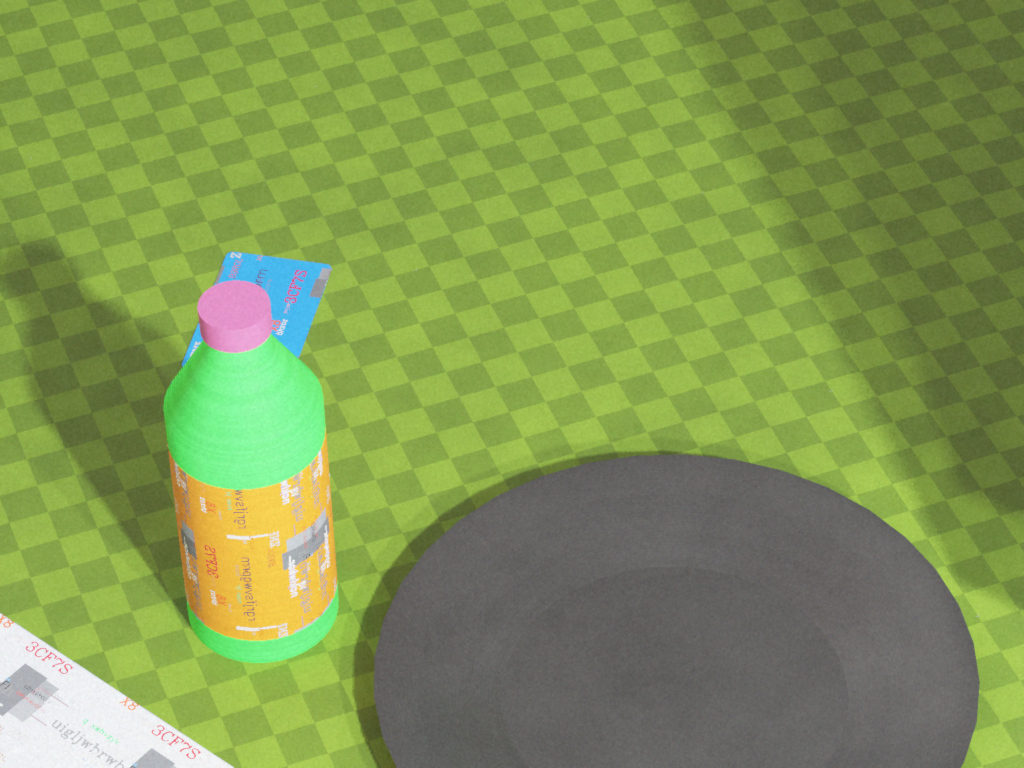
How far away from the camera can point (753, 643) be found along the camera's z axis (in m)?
1.52

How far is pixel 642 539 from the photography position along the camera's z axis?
1562 millimetres

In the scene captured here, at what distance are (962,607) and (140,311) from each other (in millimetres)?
433

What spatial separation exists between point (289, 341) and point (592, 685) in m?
0.27

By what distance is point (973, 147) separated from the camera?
5.796 ft

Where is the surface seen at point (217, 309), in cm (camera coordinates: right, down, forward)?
(-12.1, -3.1, 141.6)

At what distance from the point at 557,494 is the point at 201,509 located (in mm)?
187

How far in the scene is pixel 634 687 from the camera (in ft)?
4.93

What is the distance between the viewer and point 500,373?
5.422 feet

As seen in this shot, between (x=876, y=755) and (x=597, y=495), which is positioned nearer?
(x=876, y=755)

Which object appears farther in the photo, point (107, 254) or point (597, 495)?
point (107, 254)

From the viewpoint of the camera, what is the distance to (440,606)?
60.05 inches

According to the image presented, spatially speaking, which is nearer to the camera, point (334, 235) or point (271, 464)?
point (271, 464)

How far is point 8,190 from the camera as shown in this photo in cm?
175.4

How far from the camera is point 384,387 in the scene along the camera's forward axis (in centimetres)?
164.7

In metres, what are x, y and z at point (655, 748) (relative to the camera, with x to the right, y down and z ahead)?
(0.062, 0.157, 1.479)

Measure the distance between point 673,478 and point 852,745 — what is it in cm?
16.7
